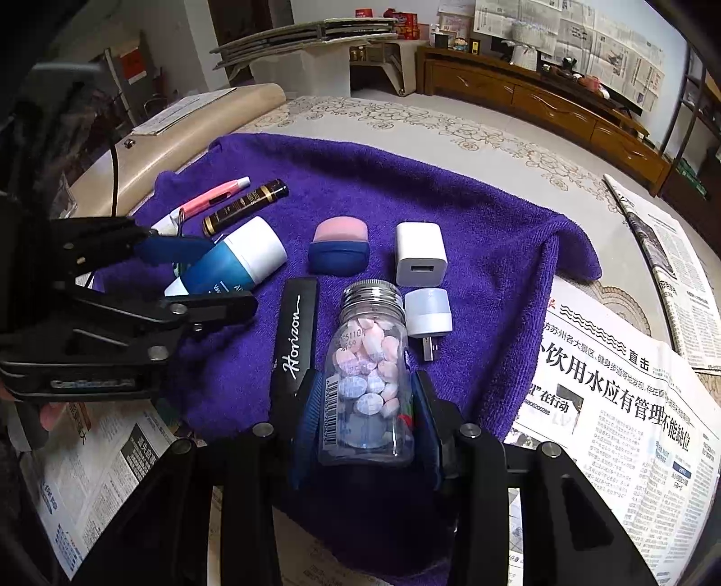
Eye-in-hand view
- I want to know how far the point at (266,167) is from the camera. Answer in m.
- 0.239 m
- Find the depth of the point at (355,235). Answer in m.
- 0.160 m
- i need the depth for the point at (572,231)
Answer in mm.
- 130 mm
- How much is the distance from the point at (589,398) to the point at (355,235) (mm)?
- 175 mm
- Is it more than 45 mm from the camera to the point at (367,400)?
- yep
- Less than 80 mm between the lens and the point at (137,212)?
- nope
